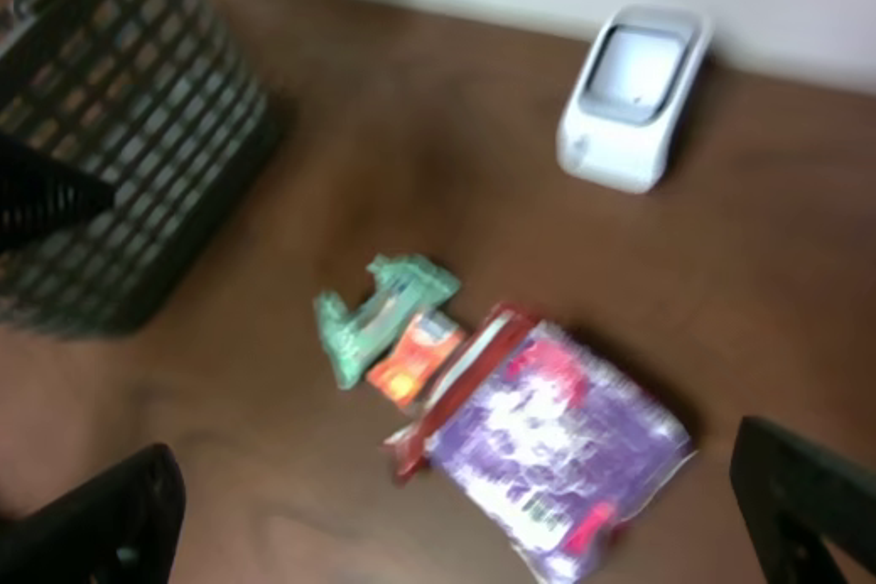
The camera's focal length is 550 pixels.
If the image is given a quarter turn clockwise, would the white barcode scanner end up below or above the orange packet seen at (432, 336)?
Below

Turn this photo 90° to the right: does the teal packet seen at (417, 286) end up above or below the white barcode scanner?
Above

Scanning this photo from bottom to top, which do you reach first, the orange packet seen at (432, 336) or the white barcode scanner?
The orange packet

